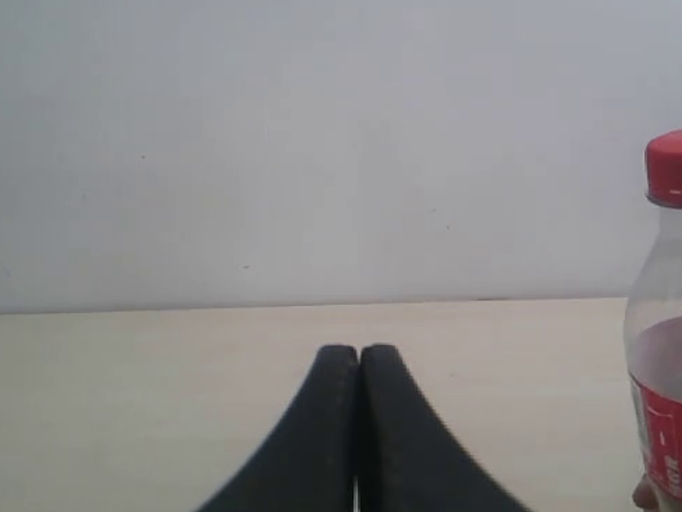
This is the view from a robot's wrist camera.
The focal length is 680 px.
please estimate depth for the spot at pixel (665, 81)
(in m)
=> Roughly 0.626 m from the viewpoint.
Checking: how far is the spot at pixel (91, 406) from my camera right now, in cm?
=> Around 56.9 cm.
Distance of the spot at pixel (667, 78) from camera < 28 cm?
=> Nope.
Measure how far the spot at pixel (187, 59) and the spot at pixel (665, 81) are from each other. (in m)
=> About 0.445 m apart.
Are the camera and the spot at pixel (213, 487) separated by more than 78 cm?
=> Nope.
